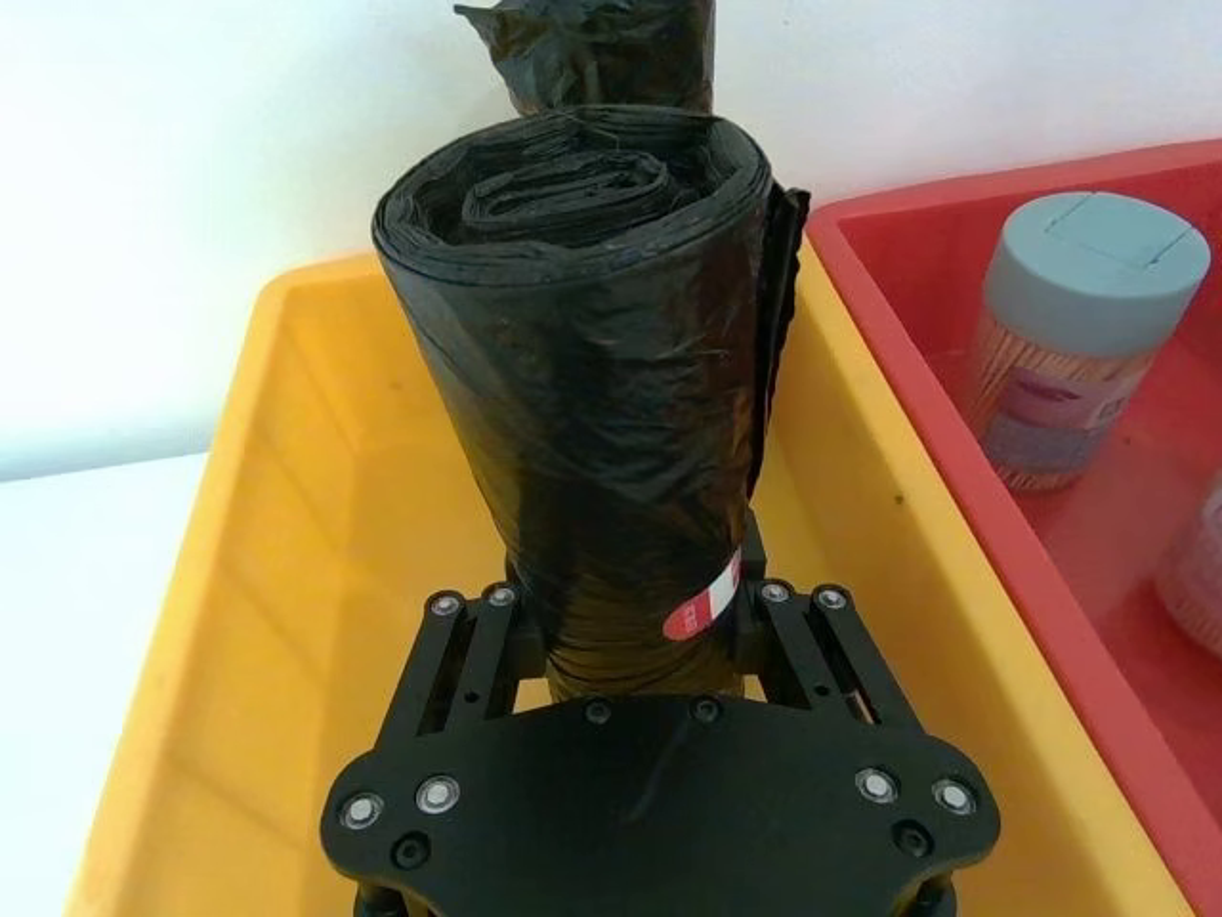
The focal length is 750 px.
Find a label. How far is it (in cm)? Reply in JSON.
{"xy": [705, 604], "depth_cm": 14.1}
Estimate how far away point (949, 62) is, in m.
0.23
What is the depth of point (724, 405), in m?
0.11
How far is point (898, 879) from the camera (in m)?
0.09
